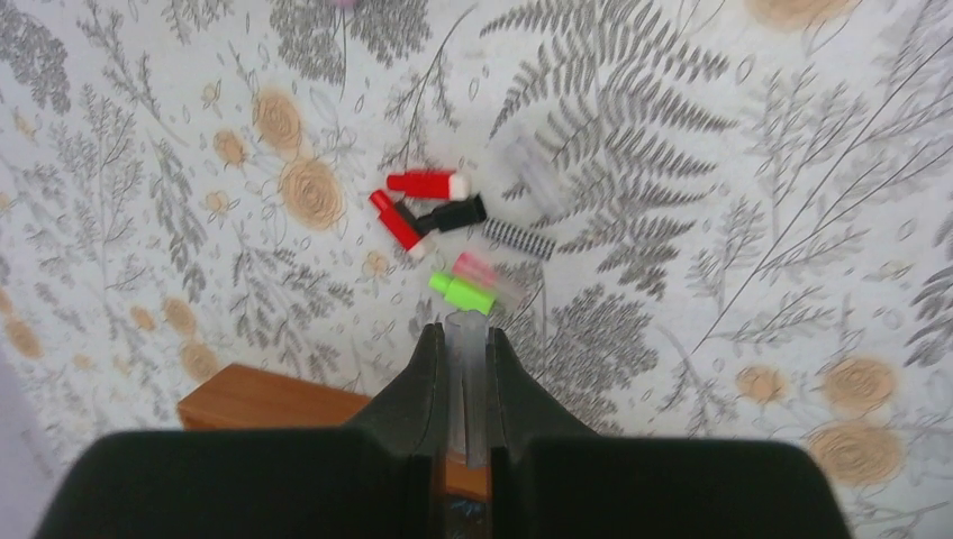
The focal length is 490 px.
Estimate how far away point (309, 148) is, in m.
0.254
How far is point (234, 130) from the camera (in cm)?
26.4
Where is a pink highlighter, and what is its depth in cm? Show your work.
Pixel: (471, 268)
Endpoints: (457, 258), (522, 301)
Size in pixels = sqrt((522 - 457)^2 + (301 - 258)^2) = 78 px
True size: about 3.9 cm
Depth = focal length * true size / size in pixels = 490 * 3.9 / 78 = 24.5 cm
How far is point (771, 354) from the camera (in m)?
0.223
